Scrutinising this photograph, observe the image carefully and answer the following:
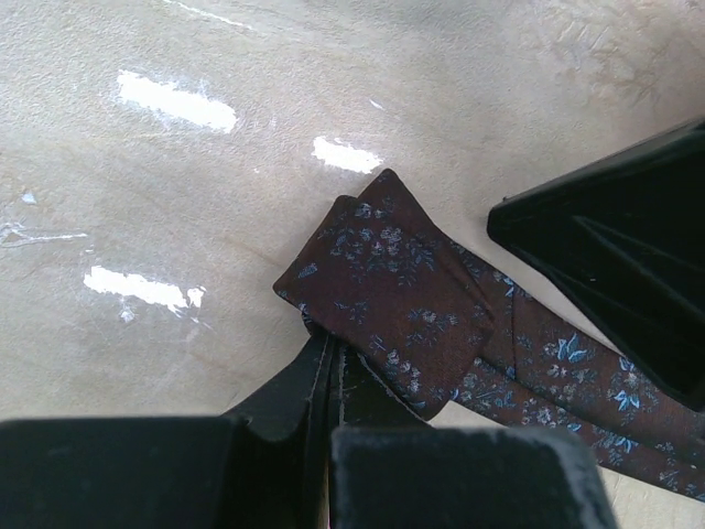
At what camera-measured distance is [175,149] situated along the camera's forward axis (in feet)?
0.477

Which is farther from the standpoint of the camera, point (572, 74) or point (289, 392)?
point (572, 74)

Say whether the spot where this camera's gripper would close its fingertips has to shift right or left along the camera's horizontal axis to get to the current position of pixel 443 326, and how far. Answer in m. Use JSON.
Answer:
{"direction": "right", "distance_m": 0.032}

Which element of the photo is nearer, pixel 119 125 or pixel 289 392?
pixel 289 392

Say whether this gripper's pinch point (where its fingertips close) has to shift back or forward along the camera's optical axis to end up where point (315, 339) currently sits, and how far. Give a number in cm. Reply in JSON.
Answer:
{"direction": "back", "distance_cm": 1.9}

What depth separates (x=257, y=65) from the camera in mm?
146

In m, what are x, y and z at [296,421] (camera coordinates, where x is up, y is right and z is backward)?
(-0.026, -0.011, -0.074)

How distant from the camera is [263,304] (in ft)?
0.523

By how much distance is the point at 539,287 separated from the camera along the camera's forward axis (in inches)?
7.10

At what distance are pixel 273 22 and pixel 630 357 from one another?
151 mm

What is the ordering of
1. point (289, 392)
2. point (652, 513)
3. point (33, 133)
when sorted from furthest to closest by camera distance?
point (652, 513), point (33, 133), point (289, 392)

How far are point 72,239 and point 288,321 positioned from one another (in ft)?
0.257

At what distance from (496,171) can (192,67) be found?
117 millimetres

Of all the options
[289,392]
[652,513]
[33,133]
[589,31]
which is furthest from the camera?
[652,513]

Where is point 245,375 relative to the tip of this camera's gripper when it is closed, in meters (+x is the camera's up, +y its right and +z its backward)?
(-0.016, -0.035, -0.014)

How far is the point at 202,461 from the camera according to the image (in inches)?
1.25

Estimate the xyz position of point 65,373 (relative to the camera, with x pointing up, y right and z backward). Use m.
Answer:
(-0.037, -0.103, -0.149)

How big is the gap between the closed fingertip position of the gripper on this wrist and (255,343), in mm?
34

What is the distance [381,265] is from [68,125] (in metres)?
0.111

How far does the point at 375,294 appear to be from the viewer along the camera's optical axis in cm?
12.1

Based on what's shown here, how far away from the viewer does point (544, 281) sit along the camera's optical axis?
0.181 metres

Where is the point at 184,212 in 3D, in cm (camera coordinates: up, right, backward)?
(1.9, -6.1, -14.9)

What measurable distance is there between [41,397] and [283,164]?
118mm

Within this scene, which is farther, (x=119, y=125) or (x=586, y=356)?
(x=586, y=356)

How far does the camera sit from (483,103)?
16.3 cm

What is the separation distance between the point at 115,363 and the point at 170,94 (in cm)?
9.6

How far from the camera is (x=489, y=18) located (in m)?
0.159
